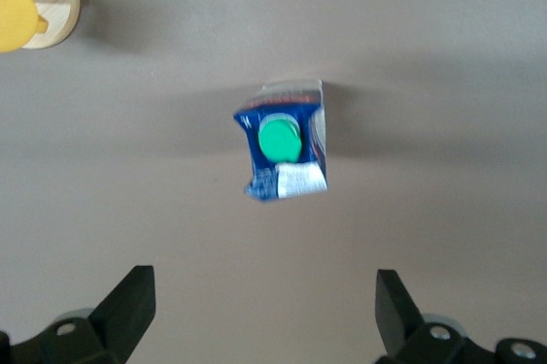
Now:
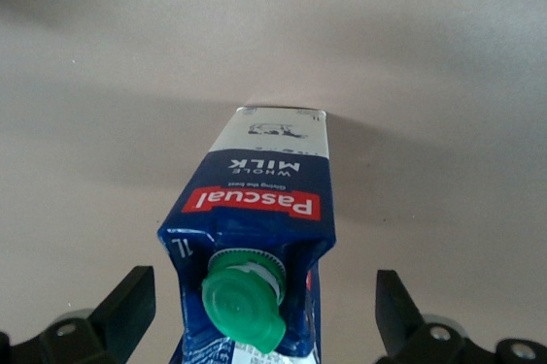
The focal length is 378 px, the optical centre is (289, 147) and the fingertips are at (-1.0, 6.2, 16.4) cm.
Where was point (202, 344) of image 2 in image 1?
[262, 172]
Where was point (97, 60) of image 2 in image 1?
[166, 71]
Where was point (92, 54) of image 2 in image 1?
[163, 67]
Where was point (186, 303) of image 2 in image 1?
[251, 150]
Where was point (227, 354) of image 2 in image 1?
[275, 178]
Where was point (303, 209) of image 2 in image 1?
[303, 101]
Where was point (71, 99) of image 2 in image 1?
[149, 100]
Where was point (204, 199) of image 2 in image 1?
[252, 105]
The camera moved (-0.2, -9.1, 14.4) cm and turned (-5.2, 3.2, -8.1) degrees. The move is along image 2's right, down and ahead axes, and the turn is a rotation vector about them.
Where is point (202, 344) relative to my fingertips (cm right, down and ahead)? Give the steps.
Match in image 1: (262, 172)
Lens distortion: small
Corrected for the turn = (262, 172) rotated by (5.2, -3.2, 8.1) degrees = (240, 132)
Shift in y = 132 - 344 = -212 px
Pixels from centre = 132 - 147 = -15 px
Depth = (focal length * move down - pixels from centre * move ahead) / shift = (378 * (-9.1) - (-15) * 14.4) / (-212) = (-3439.8 - (-216)) / (-212) = -3223.8 / (-212) = 15.2 cm
Right of the camera = (x - centre x) * depth / focal length = (202 - 289) * 15.2 / 378 = -3.5 cm
Down from the camera = (y - centre y) * depth / focal length = (344 - 147) * 15.2 / 378 = 7.9 cm
Offset = (right, down, depth) - fingertips = (-3.5, 7.9, 15.2) - (-1.0, 6.2, 16.4) = (-2.5, 1.7, -1.2) cm
Between the fingers? maybe
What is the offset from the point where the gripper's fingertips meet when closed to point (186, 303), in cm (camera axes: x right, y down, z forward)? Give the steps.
Match in image 1: (251, 150)
Lens distortion: small
Corrected for the turn = (251, 150) rotated by (5.2, -3.2, 8.1) degrees = (232, 109)
Shift in y = 109 - 303 = -194 px
Pixels from centre = 109 - 147 = -38 px
Depth = (focal length * move down - pixels from centre * move ahead) / shift = (378 * (-9.1) - (-38) * 14.4) / (-194) = (-3439.8 - (-547.2)) / (-194) = -2892.6 / (-194) = 14.9 cm
Right of the camera = (x - centre x) * depth / focal length = (186 - 289) * 14.9 / 378 = -4.1 cm
Down from the camera = (y - centre y) * depth / focal length = (303 - 147) * 14.9 / 378 = 6.1 cm
Offset = (right, down, depth) - fingertips = (-4.1, 6.1, 14.9) - (-1.0, 6.2, 16.4) = (-3.1, -0.1, -1.5) cm
Between the fingers? maybe
